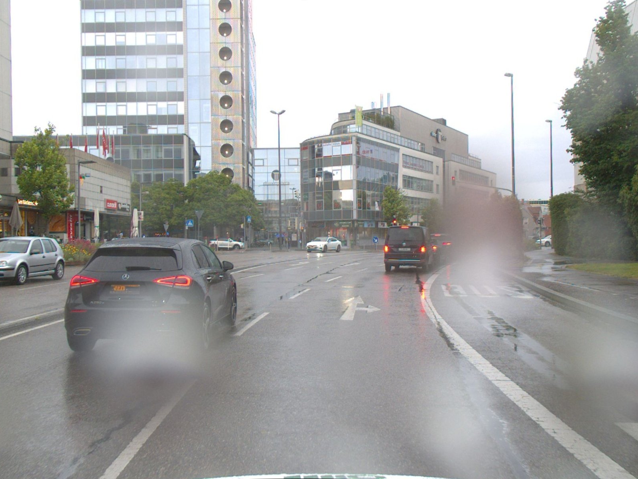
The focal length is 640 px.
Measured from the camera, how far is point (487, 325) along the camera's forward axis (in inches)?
424

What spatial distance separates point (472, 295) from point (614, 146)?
1994cm

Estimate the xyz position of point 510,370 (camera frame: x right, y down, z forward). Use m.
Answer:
(2.13, 1.39, 7.23)

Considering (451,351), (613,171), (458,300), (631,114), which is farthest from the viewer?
(613,171)

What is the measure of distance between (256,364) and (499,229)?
94.3 ft

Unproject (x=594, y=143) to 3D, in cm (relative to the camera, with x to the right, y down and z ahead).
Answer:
(1376, -459, 3257)

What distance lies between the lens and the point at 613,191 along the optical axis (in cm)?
3301

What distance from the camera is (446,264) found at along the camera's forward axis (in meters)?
30.8

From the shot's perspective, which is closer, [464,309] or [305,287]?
[464,309]

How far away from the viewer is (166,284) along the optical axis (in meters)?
7.38

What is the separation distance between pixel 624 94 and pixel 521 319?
25.2 metres

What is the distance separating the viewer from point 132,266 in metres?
7.40

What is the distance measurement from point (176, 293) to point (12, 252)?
14563 mm

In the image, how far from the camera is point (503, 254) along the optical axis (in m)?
32.0

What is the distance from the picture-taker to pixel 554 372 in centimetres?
727

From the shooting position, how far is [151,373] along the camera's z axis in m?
7.23

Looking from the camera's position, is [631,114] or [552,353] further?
[631,114]

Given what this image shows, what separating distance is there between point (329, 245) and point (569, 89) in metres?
30.6

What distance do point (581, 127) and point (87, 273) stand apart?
2925 cm

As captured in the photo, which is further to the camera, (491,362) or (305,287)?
(305,287)

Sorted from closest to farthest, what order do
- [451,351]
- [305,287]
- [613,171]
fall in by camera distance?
[451,351] → [305,287] → [613,171]

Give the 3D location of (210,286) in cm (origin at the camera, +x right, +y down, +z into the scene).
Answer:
(-128, 53, 755)

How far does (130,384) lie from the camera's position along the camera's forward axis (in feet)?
23.5
